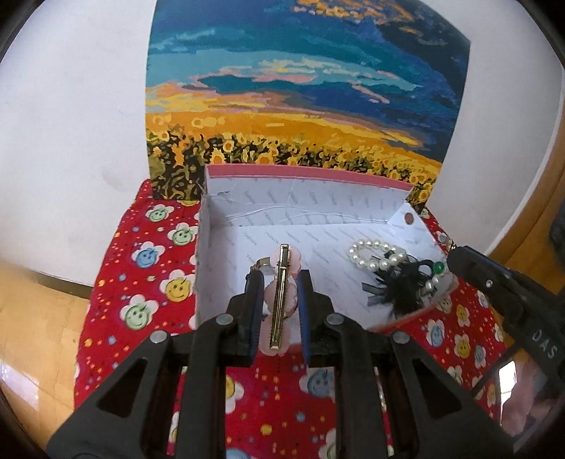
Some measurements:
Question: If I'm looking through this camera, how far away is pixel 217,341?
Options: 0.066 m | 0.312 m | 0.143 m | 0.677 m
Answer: 0.066 m

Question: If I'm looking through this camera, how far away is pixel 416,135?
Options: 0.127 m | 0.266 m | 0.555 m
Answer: 0.266 m

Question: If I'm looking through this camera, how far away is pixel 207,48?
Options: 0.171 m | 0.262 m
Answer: 0.171 m

